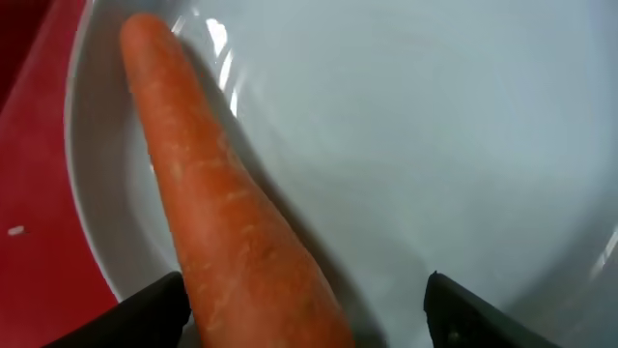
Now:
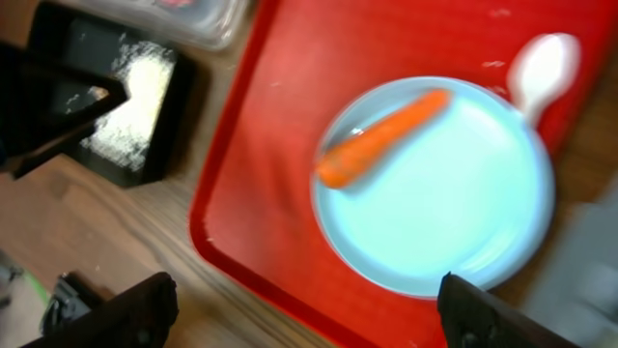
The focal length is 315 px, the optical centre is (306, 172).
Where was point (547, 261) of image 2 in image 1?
out of view
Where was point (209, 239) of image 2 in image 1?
out of view
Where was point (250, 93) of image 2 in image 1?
out of view
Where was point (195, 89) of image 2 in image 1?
out of view
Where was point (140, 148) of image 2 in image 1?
out of view
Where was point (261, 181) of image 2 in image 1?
out of view
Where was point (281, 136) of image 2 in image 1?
out of view
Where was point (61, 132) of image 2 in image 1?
moved
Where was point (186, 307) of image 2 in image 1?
out of view
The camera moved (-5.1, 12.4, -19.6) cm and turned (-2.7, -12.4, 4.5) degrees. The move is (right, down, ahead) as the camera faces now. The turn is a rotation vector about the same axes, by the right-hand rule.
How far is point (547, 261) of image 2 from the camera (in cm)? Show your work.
Same point in image 1: out of view, so can't triangulate
Depth ≈ 25.8 cm
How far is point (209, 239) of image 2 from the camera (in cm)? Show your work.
Same point in image 1: out of view, so can't triangulate
Depth ≈ 36.9 cm
